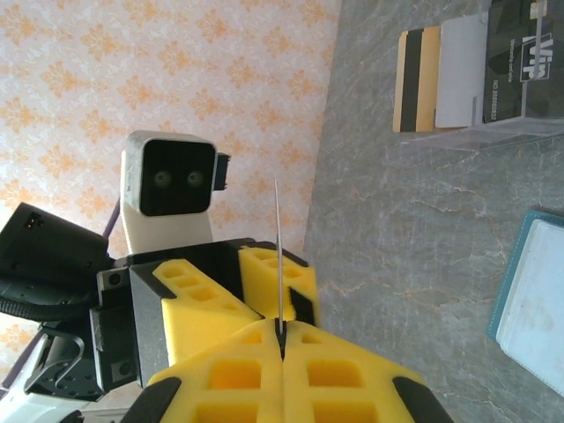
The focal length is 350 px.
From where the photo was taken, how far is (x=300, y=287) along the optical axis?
14.5 cm

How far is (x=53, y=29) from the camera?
57.5 cm

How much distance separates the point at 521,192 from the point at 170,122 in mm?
582

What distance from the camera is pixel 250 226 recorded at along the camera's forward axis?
0.74 m

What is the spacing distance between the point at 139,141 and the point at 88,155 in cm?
54.4

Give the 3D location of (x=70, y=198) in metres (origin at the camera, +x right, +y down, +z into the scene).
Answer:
(-0.401, -0.018, 0.635)

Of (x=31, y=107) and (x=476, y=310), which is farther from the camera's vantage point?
(x=31, y=107)

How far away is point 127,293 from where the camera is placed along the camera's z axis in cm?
17.8

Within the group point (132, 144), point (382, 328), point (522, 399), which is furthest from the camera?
point (382, 328)

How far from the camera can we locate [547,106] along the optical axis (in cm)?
20.9

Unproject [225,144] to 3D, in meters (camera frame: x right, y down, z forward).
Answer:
(-0.121, -0.127, 0.689)

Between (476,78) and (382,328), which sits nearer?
(476,78)

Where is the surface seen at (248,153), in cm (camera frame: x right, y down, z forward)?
(-7.5, -11.2, 70.4)

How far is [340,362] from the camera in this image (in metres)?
0.07

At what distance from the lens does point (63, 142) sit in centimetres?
61.3

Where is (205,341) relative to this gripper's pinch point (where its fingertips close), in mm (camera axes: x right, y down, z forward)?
(-29, 13, 30)

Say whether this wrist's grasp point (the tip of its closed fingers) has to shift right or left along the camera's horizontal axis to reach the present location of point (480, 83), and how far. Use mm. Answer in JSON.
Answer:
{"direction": "right", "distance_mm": 137}

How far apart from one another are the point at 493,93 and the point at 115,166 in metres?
0.62

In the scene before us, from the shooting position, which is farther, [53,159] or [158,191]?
[53,159]

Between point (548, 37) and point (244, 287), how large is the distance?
23.8cm

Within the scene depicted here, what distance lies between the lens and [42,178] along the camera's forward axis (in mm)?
615

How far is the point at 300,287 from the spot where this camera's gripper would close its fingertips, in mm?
52

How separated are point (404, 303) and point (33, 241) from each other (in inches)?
13.37

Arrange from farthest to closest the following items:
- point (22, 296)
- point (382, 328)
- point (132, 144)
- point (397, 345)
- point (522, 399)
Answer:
point (382, 328)
point (397, 345)
point (522, 399)
point (22, 296)
point (132, 144)

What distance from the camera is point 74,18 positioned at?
1.898 ft

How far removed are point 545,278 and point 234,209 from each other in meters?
0.57

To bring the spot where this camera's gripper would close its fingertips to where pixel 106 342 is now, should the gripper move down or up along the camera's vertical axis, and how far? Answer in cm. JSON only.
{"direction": "down", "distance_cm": 3.0}
